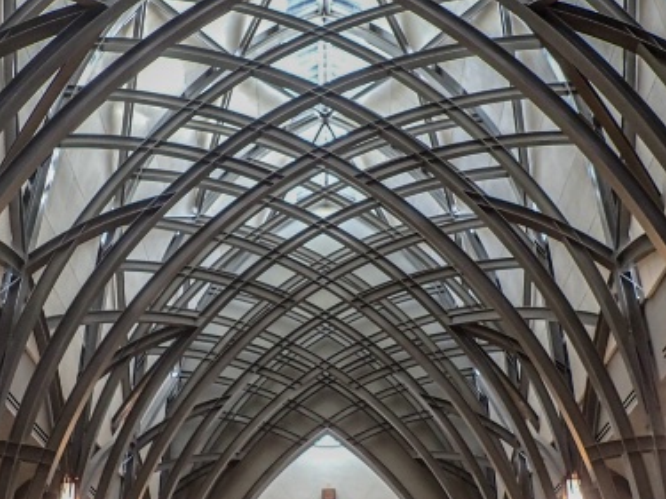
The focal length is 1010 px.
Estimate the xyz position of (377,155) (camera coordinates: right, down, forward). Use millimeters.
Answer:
(1396, -2955, 31898)

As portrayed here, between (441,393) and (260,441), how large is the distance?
885 centimetres

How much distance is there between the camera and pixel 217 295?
30.5 m

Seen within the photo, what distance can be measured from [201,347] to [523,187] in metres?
16.6

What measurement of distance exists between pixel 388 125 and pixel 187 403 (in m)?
11.9

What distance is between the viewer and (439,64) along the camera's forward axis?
26.1m

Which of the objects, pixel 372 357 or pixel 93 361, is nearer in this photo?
pixel 93 361

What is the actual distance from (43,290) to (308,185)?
12915 mm

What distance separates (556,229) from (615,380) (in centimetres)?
524

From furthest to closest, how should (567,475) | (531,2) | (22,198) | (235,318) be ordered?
1. (235,318)
2. (567,475)
3. (22,198)
4. (531,2)

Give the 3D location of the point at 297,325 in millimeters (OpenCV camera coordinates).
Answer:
(-1359, 2923, 38277)

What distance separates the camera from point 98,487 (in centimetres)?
2906

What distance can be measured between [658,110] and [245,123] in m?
9.46

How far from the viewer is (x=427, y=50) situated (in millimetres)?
22912

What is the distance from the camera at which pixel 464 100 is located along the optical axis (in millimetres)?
23345

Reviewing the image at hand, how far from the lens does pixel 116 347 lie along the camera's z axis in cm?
2457

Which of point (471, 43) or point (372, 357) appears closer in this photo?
point (471, 43)

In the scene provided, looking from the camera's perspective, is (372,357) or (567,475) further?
(372,357)

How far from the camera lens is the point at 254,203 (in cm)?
2556

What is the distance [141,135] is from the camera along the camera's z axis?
26357 mm

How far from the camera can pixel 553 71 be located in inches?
903

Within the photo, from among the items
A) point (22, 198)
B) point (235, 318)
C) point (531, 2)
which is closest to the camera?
point (531, 2)

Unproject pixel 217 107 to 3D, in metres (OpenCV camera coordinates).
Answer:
(-2.74, -3.36, 24.03)
